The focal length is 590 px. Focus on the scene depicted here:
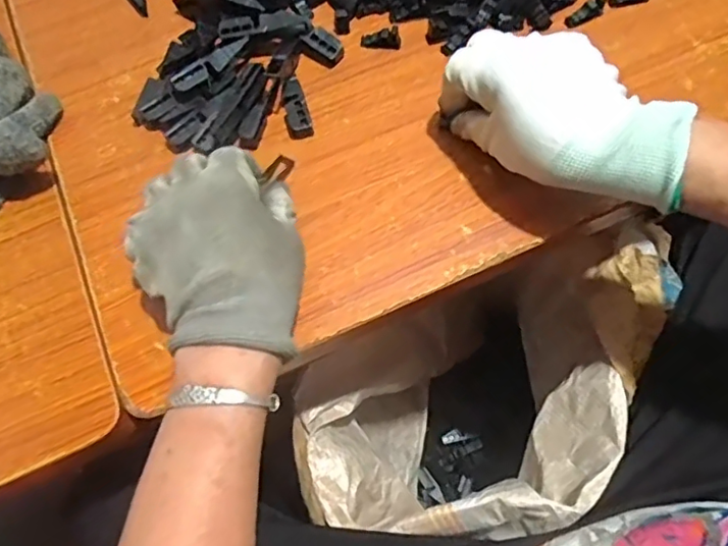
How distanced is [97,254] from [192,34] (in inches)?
6.96

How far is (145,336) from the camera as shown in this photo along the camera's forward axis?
37.5 centimetres

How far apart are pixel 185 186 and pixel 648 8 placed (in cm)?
37.3

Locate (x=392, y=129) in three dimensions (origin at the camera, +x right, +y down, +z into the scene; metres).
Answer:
(0.020, -0.103, 0.427)

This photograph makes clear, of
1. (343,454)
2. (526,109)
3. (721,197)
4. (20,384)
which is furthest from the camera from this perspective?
(343,454)

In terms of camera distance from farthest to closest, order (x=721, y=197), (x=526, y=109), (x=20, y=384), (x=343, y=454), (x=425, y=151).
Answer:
(x=343, y=454)
(x=425, y=151)
(x=20, y=384)
(x=526, y=109)
(x=721, y=197)

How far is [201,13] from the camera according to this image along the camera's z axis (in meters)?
0.455

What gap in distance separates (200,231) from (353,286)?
0.349 ft

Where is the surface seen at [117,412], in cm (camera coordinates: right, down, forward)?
(-14.9, 8.4, 35.8)

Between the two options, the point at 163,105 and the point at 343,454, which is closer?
the point at 163,105

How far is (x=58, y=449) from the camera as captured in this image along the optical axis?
1.146 feet

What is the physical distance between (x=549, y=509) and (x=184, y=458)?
266 mm

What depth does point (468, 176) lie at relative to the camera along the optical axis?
41.5 centimetres

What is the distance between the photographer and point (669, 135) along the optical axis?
0.299 metres

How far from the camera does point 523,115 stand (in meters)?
0.333

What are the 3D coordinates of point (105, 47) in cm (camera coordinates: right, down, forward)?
(-20.5, -17.9, 46.8)

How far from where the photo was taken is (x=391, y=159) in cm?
41.8

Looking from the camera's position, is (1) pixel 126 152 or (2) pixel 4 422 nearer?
(2) pixel 4 422

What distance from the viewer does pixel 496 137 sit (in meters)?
0.360

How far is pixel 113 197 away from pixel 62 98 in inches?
3.98

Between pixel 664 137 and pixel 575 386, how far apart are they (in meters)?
0.254

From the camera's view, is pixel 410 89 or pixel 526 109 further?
pixel 410 89

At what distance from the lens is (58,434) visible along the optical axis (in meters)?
0.352
